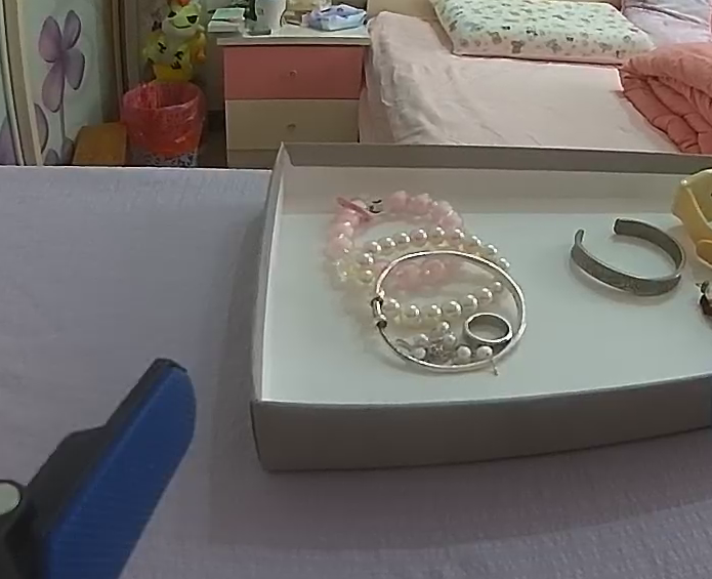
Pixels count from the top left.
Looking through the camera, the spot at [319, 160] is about 15in away.
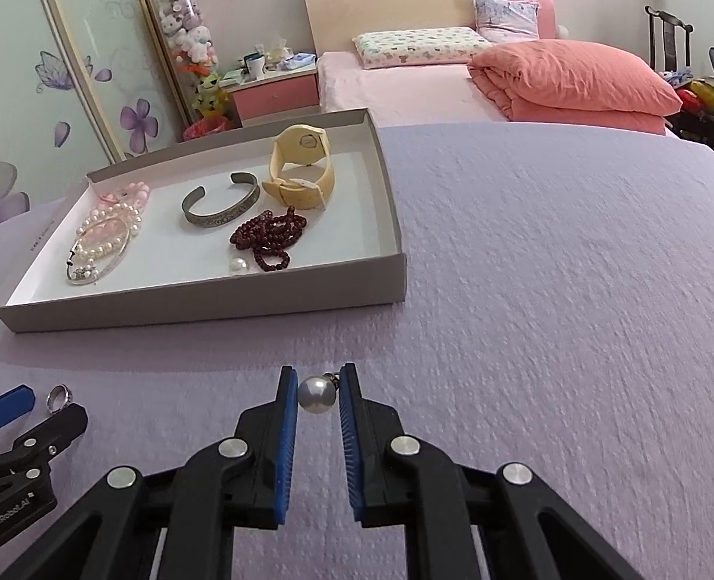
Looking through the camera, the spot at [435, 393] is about 6in away.
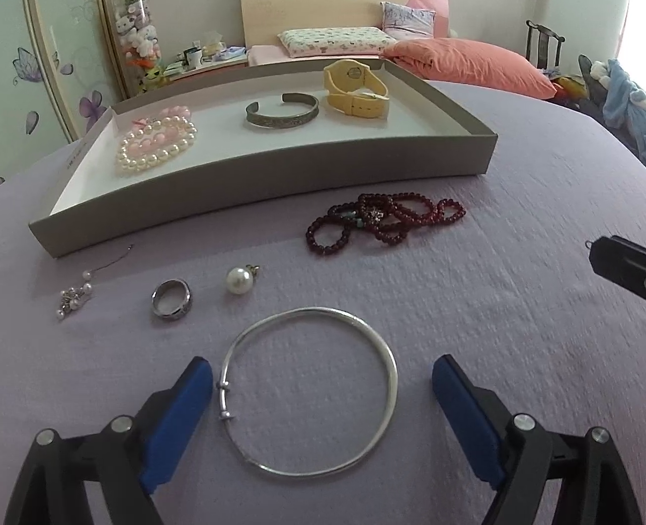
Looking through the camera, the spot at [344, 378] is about 4in away.
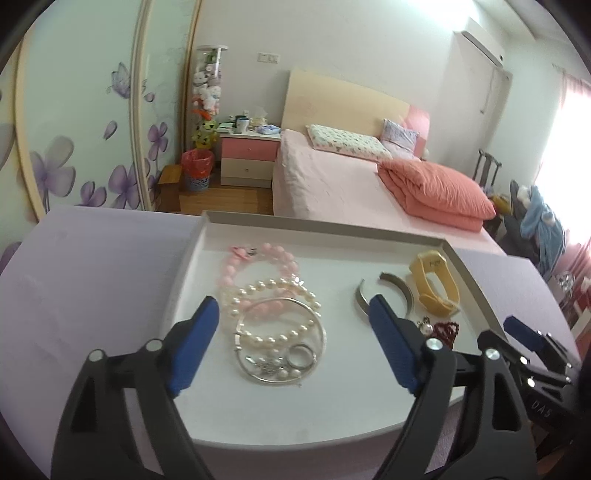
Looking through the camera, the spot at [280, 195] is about 52in away.
